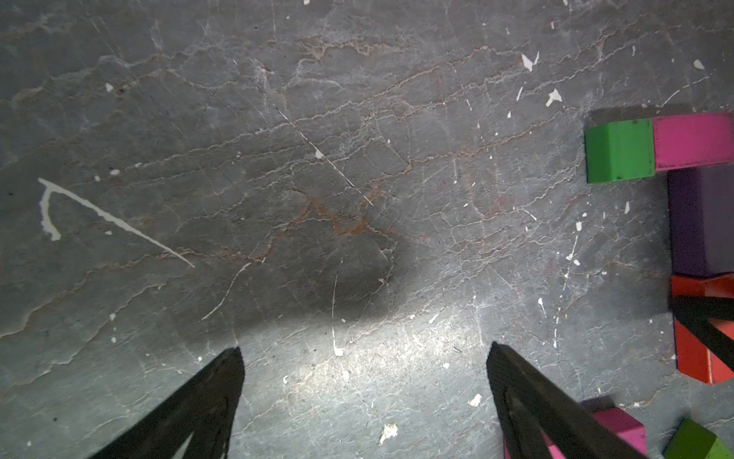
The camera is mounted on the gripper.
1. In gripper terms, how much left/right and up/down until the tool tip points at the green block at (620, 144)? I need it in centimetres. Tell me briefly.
Approximately 13.9 centimetres right and 5.9 centimetres up.
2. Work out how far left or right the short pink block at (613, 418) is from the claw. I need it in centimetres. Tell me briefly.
14.8 centimetres right.
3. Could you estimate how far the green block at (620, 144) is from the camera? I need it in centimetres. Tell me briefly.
I'd estimate 14.0 centimetres.
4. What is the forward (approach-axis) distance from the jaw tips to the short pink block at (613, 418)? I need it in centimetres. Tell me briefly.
Something like 2.4 centimetres.
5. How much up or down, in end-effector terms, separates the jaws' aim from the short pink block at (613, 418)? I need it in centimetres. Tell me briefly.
It's 8.1 centimetres down.
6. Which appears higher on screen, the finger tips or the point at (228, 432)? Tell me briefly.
The finger tips are higher in the image.
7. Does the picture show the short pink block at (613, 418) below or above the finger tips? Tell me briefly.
The short pink block at (613, 418) appears below the finger tips in the picture.
